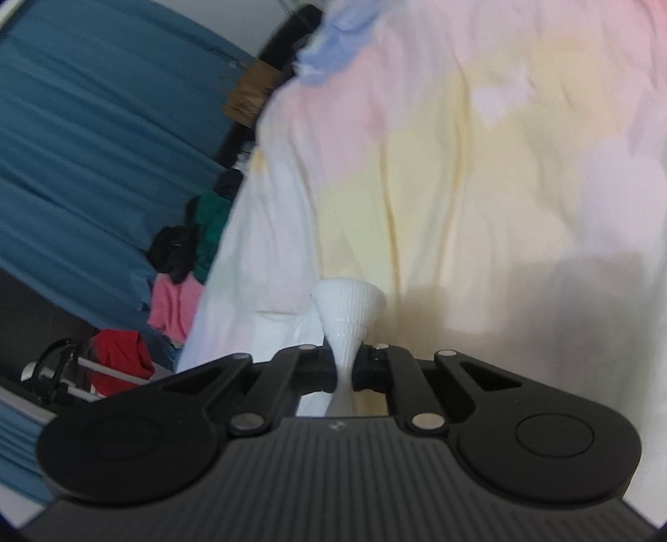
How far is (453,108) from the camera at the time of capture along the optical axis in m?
0.23

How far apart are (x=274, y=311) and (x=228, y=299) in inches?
4.57

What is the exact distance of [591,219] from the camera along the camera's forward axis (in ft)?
0.42

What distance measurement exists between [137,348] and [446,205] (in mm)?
1294

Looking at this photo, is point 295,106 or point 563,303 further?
point 295,106

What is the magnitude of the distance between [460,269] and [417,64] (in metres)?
0.24

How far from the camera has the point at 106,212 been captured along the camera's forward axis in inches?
44.45

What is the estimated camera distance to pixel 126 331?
1.01 metres

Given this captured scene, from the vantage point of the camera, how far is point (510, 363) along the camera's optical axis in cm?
14.5

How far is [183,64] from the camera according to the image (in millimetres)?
1127

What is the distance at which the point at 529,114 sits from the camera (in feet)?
0.58

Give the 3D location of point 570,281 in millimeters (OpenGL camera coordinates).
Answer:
(124, -11, -132)

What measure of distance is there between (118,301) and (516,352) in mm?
1596

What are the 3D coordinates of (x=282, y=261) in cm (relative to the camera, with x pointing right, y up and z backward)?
(-6.3, 0.0, -34.0)

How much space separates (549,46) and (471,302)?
215 mm

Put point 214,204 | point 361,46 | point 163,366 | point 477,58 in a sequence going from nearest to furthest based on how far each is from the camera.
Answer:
1. point 477,58
2. point 361,46
3. point 214,204
4. point 163,366

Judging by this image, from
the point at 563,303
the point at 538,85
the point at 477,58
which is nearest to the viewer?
the point at 563,303

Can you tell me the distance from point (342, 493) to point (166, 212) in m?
1.51

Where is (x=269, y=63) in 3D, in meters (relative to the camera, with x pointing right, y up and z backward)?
(-0.296, 0.835, -1.089)

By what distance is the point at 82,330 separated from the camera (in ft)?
3.78

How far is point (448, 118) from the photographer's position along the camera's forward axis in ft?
0.78

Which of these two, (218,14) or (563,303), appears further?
(218,14)

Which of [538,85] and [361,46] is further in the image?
[361,46]
